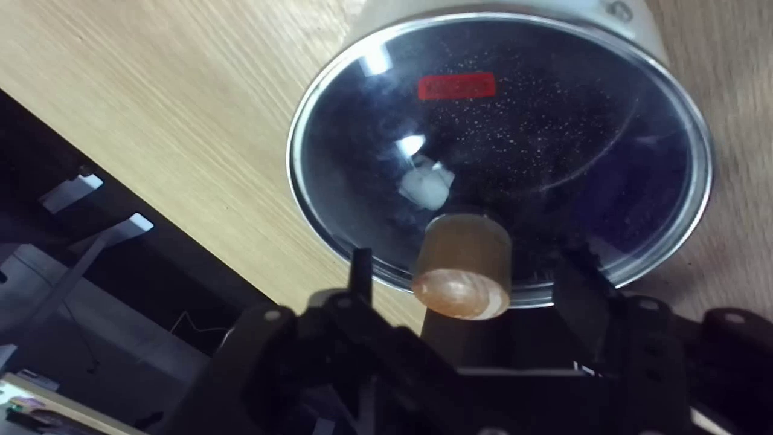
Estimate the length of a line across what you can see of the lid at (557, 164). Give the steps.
Real span ≈ 15.4 cm
Opposite edges: (294, 128), (708, 186)
Apparent span = √((708 − 294)² + (186 − 128)²) = 418 px
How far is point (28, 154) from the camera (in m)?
1.625
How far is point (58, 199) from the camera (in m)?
1.914
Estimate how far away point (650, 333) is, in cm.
10.1
